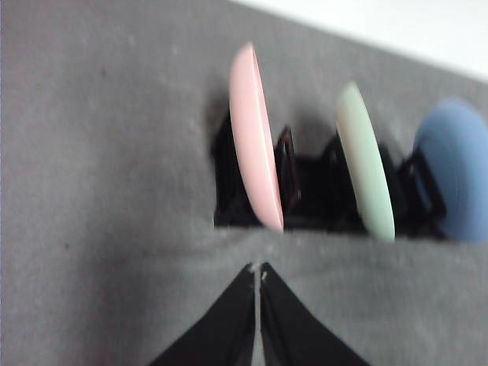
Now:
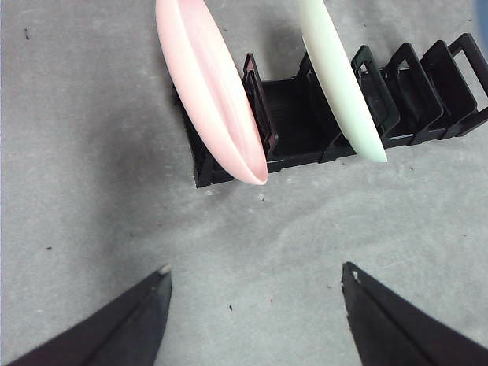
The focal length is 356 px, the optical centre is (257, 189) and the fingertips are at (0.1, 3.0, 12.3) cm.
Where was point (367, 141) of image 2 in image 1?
[382, 217]
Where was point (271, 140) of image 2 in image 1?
[292, 199]
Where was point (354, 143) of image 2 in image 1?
[367, 218]
